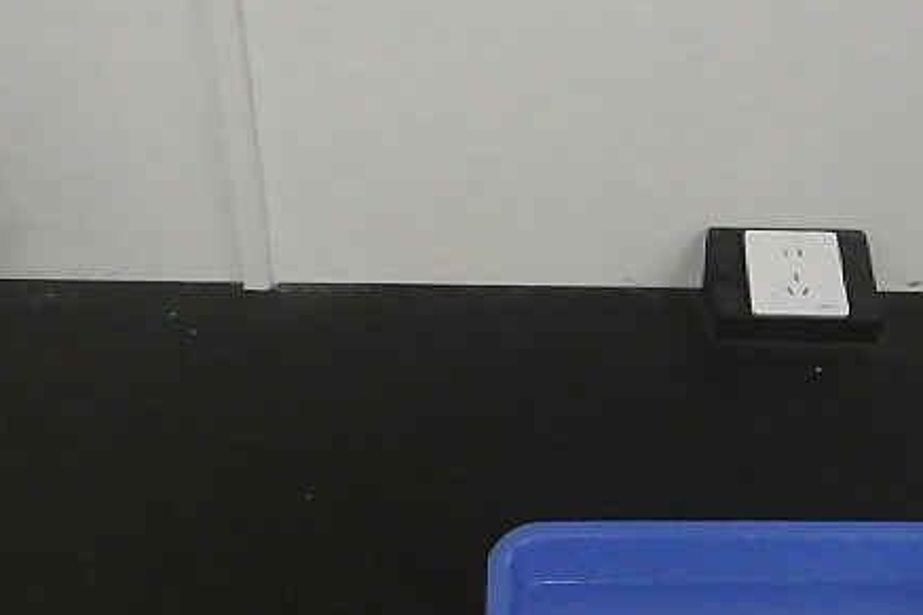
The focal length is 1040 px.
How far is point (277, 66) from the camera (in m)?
0.933
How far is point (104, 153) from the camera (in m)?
0.982
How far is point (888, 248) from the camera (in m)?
0.999
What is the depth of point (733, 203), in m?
0.978
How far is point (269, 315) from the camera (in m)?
0.987
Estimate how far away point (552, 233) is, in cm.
100.0
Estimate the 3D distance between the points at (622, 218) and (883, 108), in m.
0.259
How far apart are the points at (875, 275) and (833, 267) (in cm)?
7.8
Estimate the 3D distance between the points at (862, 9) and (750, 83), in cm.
11.3
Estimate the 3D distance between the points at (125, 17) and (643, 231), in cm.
51.1
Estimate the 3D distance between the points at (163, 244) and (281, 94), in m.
0.208
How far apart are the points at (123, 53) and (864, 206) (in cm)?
69.9
